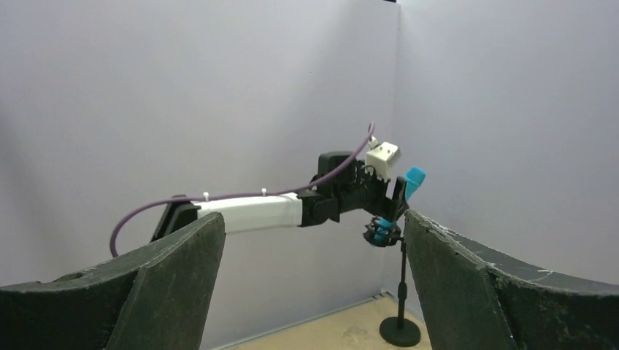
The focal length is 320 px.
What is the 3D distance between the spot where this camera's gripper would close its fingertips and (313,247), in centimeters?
81.7

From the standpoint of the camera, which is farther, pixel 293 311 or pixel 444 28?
pixel 293 311

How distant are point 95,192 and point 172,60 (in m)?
0.325

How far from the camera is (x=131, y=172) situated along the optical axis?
68.4 centimetres

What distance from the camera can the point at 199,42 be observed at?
0.701 metres

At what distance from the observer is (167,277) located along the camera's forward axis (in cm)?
9.7

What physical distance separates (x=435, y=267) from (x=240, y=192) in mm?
743

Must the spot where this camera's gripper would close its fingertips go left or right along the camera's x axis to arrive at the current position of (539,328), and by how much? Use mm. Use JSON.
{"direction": "right", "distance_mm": 38}

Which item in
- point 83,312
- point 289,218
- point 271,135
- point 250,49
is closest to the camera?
point 83,312

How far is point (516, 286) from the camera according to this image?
6.2 cm

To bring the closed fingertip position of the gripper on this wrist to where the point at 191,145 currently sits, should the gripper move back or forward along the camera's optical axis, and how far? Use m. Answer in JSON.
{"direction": "forward", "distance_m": 0.585}

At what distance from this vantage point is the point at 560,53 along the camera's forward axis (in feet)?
1.912

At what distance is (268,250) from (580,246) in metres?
0.694

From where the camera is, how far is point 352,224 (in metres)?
1.001

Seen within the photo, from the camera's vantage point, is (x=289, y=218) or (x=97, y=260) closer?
(x=289, y=218)

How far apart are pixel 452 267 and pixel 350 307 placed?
97.7cm

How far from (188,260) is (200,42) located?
711mm

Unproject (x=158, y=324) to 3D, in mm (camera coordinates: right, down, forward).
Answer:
(-46, 42, 91)

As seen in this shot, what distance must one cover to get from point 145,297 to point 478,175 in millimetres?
804

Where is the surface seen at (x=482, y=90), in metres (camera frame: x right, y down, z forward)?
(0.385, -0.205, 0.728)

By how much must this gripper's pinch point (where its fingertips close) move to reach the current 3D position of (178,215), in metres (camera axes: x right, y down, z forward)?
(-0.186, 0.023, 0.285)

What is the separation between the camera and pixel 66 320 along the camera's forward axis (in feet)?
0.197

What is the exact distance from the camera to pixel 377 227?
798 millimetres

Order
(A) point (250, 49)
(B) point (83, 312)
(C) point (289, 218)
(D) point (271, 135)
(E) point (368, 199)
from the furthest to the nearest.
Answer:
(D) point (271, 135)
(A) point (250, 49)
(E) point (368, 199)
(C) point (289, 218)
(B) point (83, 312)

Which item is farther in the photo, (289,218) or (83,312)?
(289,218)

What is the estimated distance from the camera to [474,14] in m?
0.723

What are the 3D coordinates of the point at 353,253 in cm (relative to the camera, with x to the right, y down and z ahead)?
(12.3, 23.9, 102.3)
